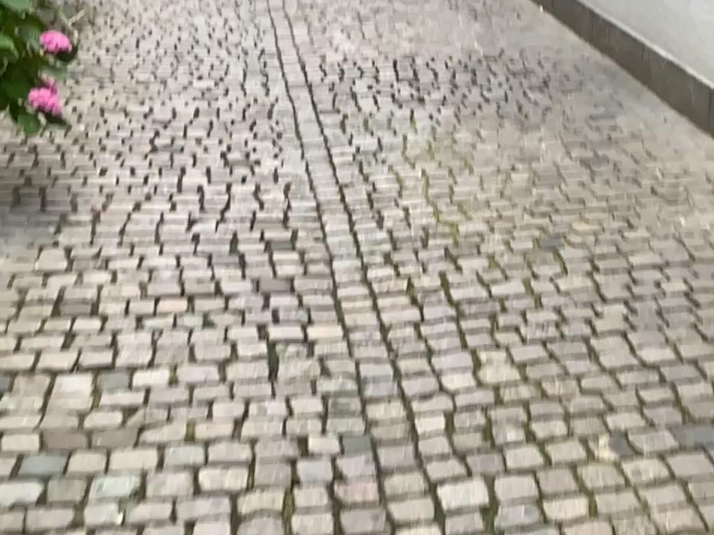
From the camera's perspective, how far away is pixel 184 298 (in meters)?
3.53

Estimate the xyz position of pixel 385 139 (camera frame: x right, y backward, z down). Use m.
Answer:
(0.11, -4.92, -0.51)

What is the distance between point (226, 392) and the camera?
302cm

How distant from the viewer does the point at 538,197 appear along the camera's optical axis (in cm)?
422

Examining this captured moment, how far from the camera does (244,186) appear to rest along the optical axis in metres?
4.44

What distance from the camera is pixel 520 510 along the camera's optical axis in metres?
2.52

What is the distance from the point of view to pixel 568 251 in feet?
12.3

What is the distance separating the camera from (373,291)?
11.7 ft

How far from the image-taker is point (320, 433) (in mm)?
2837

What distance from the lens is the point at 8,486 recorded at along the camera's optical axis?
2.63 meters
